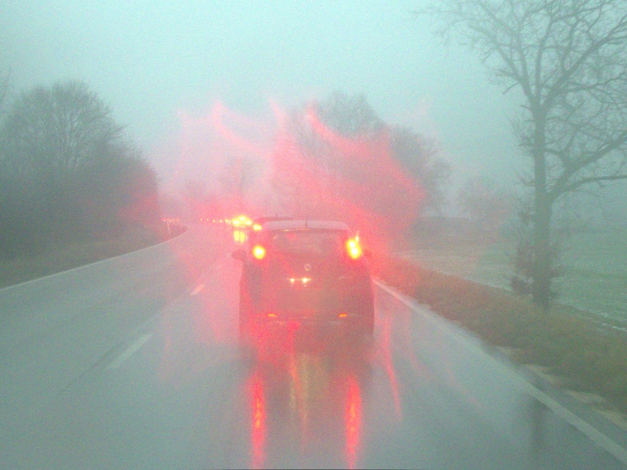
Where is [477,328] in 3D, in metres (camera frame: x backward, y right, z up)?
(-18.22, 2.23, -1.26)

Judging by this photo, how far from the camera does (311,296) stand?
15.5 metres

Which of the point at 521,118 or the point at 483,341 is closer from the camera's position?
the point at 483,341

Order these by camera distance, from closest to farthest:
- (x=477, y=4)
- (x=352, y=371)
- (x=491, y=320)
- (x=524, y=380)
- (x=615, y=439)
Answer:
(x=615, y=439), (x=524, y=380), (x=352, y=371), (x=491, y=320), (x=477, y=4)

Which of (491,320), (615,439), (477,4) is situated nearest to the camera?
(615,439)

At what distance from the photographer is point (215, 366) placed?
50.3ft

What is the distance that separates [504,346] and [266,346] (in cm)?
279

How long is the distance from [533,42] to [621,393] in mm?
19854

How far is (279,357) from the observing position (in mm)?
15504

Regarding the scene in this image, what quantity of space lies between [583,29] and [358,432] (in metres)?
18.8

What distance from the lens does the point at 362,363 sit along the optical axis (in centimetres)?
1554

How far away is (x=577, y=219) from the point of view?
31.5m

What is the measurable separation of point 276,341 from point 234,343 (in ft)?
1.59

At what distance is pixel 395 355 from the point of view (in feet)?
50.7

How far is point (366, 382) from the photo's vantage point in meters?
15.5

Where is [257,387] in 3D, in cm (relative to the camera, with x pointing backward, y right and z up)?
(-1535, -64, -174)

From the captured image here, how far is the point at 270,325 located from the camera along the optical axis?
1548 cm

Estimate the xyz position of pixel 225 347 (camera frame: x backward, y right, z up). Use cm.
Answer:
(-1532, -101, -128)

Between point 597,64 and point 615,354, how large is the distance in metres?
18.6

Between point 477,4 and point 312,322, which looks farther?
point 477,4

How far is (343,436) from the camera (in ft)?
50.6

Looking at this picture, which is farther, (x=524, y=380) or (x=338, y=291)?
(x=338, y=291)

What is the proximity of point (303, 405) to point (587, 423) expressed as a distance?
583cm
